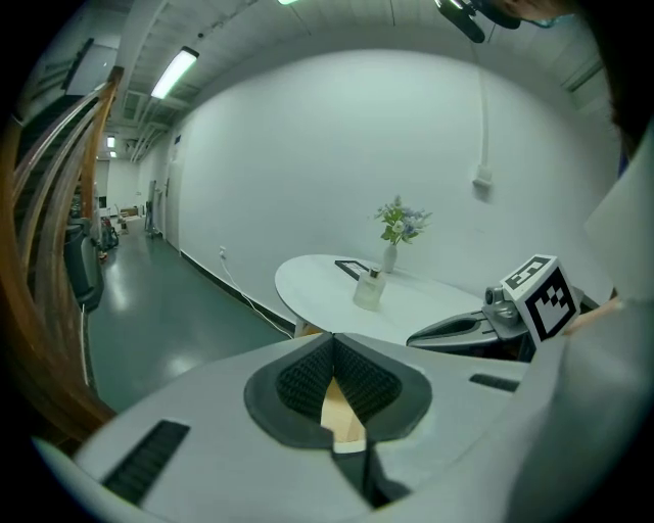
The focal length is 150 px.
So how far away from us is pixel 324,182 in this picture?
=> 0.833 metres
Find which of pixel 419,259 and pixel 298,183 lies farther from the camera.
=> pixel 298,183
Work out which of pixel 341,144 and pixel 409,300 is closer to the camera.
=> pixel 409,300
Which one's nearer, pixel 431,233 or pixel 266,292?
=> pixel 431,233
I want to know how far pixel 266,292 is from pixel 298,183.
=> 0.863 metres
